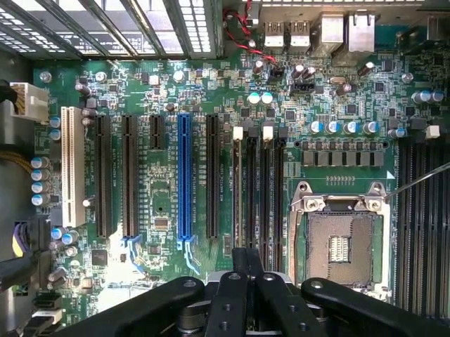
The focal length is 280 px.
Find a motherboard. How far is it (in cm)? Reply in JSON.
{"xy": [183, 161], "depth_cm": 20.4}
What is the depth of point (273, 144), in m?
0.203
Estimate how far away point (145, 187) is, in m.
0.210
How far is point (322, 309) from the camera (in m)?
0.097
